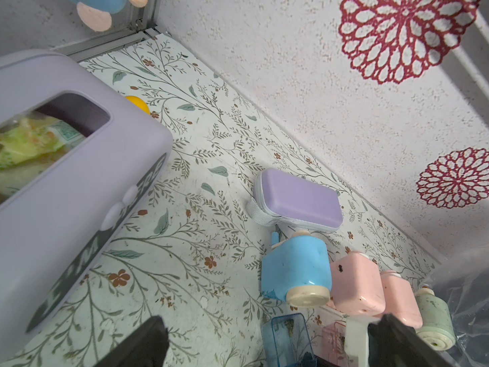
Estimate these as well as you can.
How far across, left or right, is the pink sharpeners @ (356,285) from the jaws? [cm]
9.9 centimetres right.
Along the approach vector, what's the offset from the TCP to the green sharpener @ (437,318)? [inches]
6.4 inches.
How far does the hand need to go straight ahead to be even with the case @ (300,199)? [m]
0.238 metres.
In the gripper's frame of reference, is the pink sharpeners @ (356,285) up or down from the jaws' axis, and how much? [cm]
13.0 centimetres down.
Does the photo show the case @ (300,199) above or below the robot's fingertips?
Above.
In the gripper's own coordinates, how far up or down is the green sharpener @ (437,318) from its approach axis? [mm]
215 millimetres down.
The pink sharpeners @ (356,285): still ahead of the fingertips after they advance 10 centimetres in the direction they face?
Yes.
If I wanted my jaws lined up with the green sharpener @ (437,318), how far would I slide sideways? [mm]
241 millimetres right.
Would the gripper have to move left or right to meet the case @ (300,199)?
Right.
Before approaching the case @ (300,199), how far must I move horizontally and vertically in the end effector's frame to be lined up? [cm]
3.4 centimetres right, 6.5 centimetres down.
